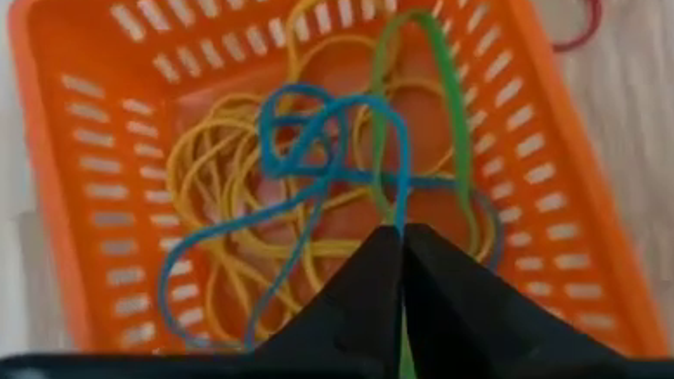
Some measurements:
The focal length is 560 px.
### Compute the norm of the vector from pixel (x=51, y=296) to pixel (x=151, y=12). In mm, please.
I'd say 96 millimetres.

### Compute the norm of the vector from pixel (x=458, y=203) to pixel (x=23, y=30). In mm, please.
I'd say 121 millimetres.

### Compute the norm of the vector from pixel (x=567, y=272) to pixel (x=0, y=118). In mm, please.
I'd say 180 millimetres.

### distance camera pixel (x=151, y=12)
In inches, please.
5.6 inches or so.

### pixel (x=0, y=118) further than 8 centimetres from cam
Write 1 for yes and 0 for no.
1

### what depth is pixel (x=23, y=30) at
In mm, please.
About 129 millimetres from the camera.

